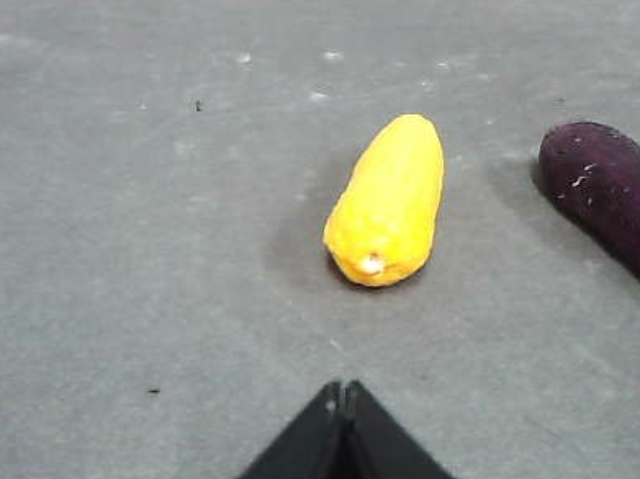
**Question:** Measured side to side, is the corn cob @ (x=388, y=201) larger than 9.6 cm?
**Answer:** no

